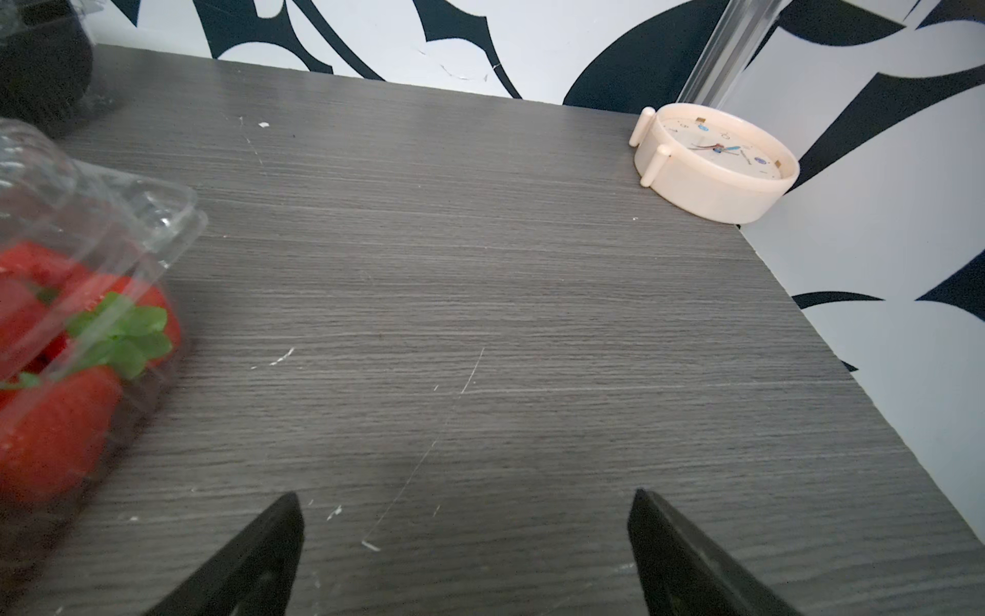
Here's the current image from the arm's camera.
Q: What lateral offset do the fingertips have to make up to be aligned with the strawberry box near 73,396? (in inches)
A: 4.9 in left
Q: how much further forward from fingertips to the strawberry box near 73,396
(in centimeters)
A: 2.0 cm
